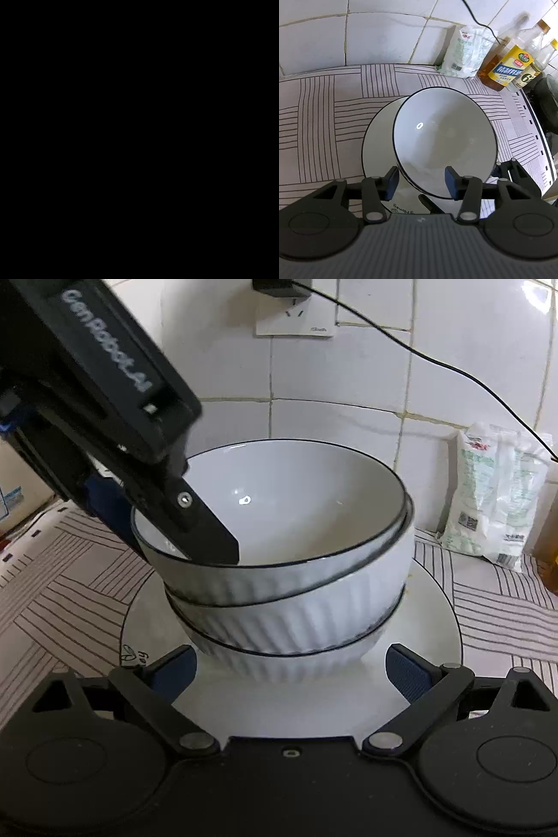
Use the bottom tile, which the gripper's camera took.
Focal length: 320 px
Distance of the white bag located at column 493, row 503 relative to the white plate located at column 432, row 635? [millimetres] About 179 mm.
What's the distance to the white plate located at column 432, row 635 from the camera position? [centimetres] Close to 17 cm.
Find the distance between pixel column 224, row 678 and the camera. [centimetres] Looks like 17 cm.
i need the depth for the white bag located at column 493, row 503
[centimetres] Its depth is about 26 cm.
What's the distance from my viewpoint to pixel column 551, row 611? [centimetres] Depth: 24 cm.
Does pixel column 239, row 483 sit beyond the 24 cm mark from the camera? no
